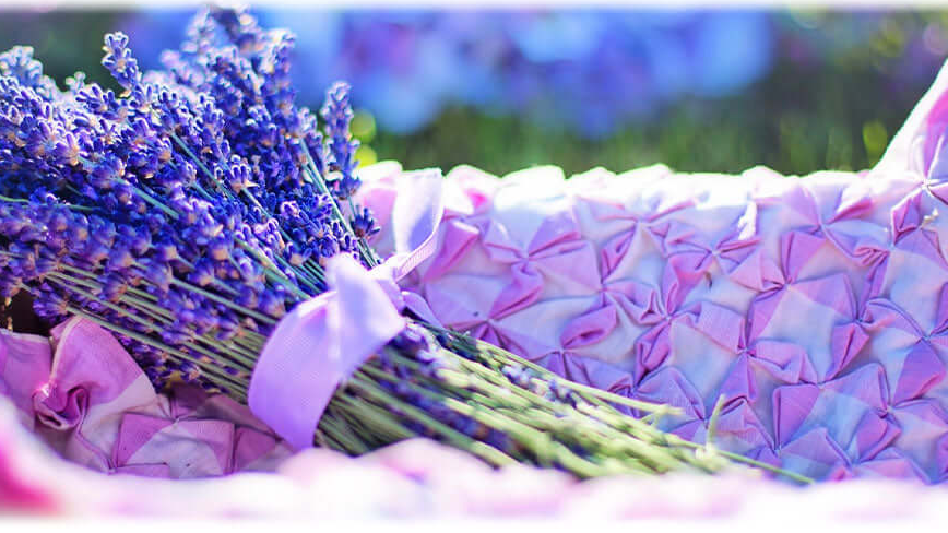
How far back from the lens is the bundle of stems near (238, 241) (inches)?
21.0
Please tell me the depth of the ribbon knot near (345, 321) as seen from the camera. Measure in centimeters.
50.7
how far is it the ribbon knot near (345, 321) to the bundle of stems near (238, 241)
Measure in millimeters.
56
